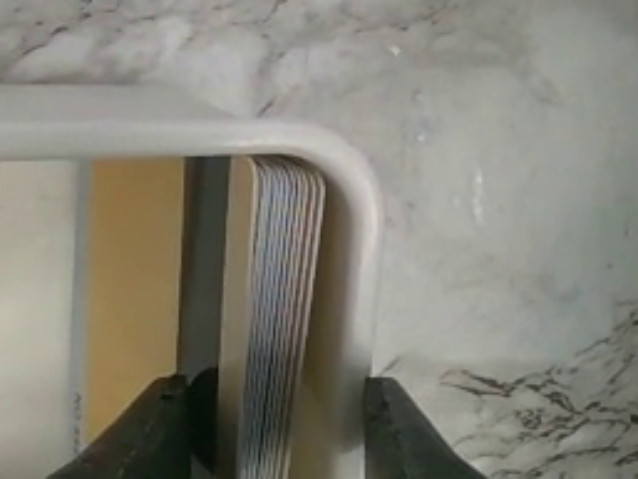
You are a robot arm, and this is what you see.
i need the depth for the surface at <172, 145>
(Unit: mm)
141

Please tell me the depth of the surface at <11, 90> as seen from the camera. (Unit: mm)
166

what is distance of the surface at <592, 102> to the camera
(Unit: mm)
219

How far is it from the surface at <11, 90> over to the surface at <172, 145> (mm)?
42

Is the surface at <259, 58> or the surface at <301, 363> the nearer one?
surface at <301, 363>

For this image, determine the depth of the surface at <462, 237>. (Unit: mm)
218

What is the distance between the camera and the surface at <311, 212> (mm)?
143

